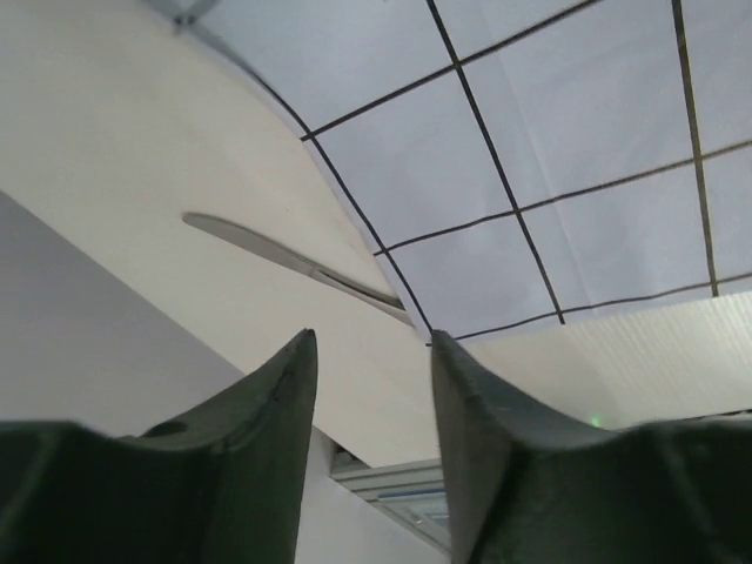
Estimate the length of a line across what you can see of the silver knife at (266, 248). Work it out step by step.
True size: about 16.3 cm
Endpoints: (187, 212), (407, 313)
Size in pixels = sqrt((407 - 187)^2 + (313 - 212)^2) = 242 px
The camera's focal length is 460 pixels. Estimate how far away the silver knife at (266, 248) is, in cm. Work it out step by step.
Depth = focal length * true size / size in pixels = 460 * 16.3 / 242 = 31.0 cm
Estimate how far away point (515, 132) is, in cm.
21.9
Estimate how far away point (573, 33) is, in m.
0.18
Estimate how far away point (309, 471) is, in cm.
53.9
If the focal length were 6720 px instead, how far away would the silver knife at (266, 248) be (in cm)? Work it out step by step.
Depth = focal length * true size / size in pixels = 6720 * 16.3 / 242 = 452.6 cm
